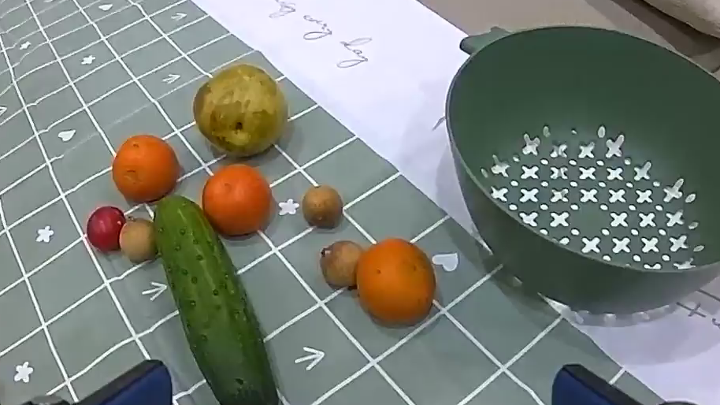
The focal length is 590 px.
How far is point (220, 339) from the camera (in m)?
0.28
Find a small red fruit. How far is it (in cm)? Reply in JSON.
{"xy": [103, 228], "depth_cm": 34.2}
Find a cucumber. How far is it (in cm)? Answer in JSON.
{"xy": [221, 328], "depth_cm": 28.0}
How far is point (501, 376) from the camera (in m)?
0.29
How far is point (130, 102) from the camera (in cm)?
44.8
